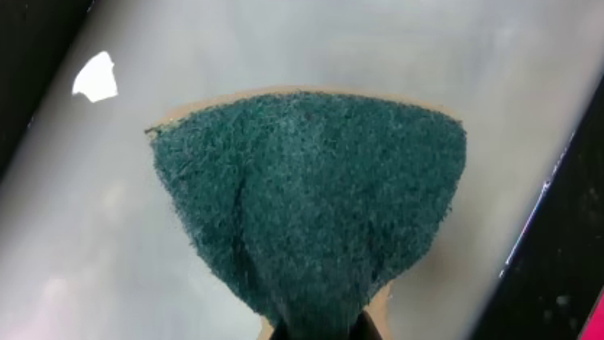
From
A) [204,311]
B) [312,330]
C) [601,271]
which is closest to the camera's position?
[312,330]

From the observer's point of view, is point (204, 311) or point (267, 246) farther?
point (204, 311)

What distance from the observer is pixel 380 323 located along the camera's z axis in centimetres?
17.1

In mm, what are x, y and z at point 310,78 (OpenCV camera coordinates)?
(3, -32, 163)

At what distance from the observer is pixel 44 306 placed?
157 mm

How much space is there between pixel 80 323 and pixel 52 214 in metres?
0.037

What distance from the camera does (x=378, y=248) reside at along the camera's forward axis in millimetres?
85

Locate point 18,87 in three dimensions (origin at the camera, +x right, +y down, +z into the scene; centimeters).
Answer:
(-8.1, -2.4, 13.7)

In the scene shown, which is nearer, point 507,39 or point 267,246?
point 267,246

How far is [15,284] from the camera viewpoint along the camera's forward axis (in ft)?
0.510

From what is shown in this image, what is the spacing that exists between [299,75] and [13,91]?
85mm

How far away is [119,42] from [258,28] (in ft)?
0.148

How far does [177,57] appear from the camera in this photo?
157mm

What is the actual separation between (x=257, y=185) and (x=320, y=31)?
9.5 centimetres

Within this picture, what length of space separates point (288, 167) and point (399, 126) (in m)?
0.021

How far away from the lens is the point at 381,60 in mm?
166

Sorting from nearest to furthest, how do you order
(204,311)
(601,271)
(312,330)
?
(312,330), (601,271), (204,311)

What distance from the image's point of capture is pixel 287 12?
0.527 feet

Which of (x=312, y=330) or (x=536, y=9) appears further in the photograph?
(x=536, y=9)

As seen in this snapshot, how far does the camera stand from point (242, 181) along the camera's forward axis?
0.277ft

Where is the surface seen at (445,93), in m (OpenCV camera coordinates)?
(0.053, -0.028, 0.169)

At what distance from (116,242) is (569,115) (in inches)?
6.74

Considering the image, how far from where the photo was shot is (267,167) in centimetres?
8.3
